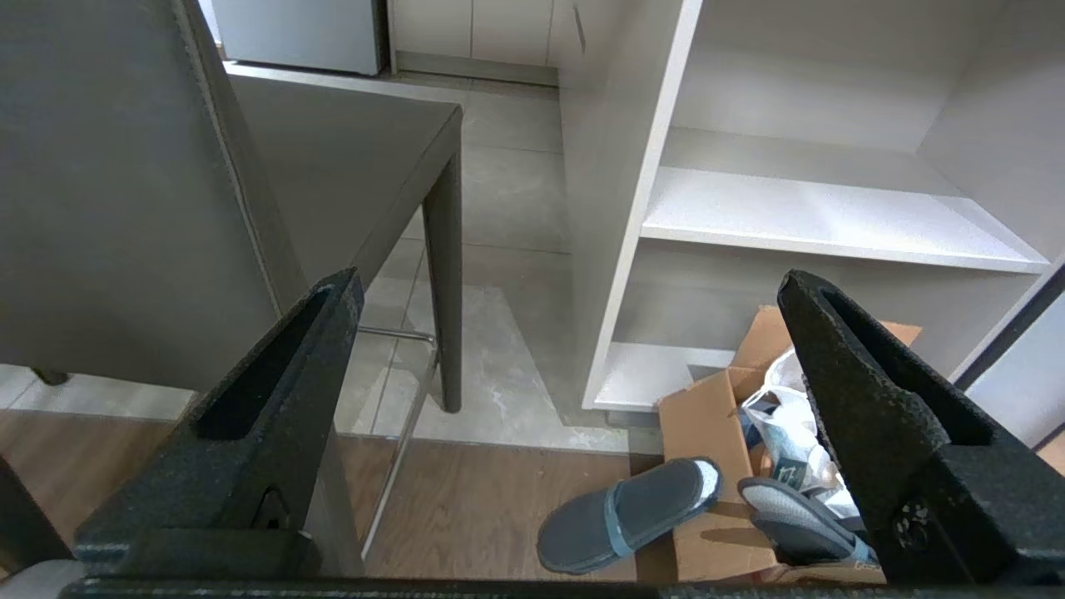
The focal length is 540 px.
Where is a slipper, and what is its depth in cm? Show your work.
Position in the image: (616, 518)
Edges: (617, 483), (642, 547)
Size in the image = √((642 - 617)² + (547 - 483)²) = 69 px
True size ≈ 8.8 cm
Distance = focal length × true size / size in the image = 540 × 8.8 / 69 = 68.9 cm
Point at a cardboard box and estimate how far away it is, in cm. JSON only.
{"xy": [722, 547], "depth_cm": 61.2}
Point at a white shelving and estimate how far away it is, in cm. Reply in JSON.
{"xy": [819, 206], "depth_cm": 71.5}
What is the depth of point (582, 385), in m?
0.853
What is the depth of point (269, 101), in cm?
53.1
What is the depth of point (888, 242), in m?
0.667
